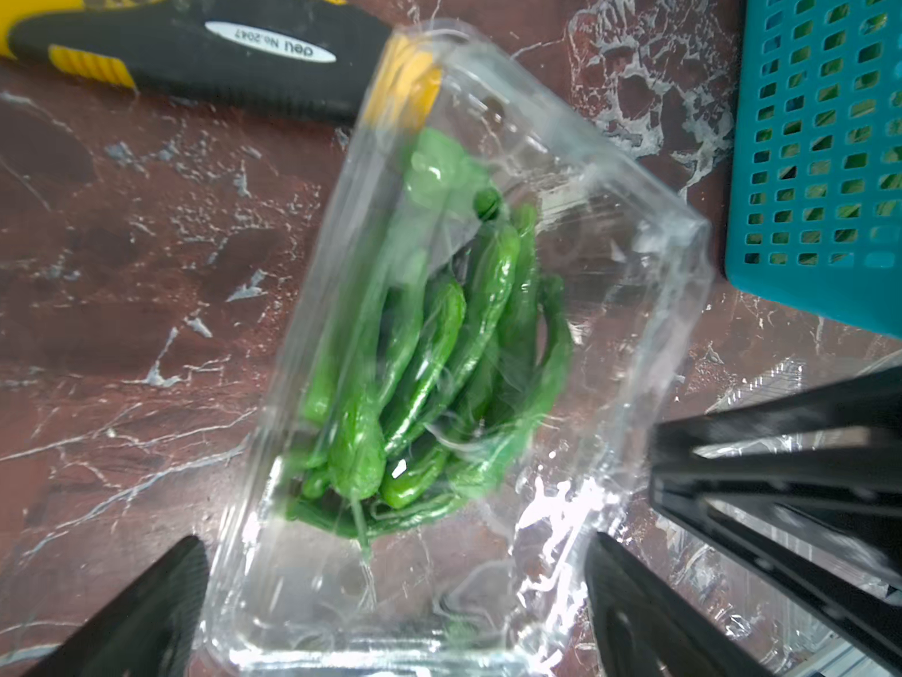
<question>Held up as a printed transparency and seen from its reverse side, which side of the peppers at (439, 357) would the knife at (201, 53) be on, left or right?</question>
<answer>right</answer>
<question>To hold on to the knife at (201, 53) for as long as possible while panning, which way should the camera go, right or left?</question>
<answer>left</answer>
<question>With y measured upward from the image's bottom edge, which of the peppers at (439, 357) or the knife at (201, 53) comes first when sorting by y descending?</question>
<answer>the knife</answer>
